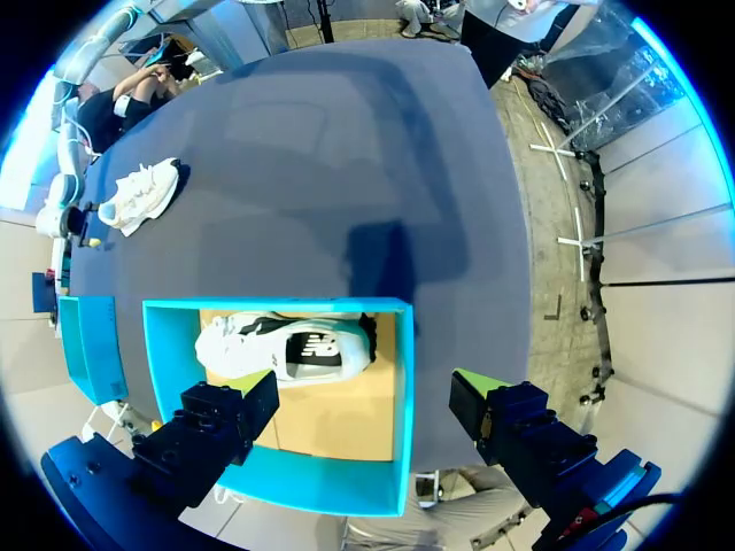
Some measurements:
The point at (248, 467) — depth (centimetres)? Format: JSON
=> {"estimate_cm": 29.0}
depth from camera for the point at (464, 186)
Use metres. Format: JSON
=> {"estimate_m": 0.361}
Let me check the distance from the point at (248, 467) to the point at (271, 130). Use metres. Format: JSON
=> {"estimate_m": 0.630}
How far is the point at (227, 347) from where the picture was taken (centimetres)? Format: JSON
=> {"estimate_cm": 29.2}
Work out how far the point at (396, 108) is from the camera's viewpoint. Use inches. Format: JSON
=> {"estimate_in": 14.7}
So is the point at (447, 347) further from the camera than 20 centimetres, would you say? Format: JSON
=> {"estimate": true}
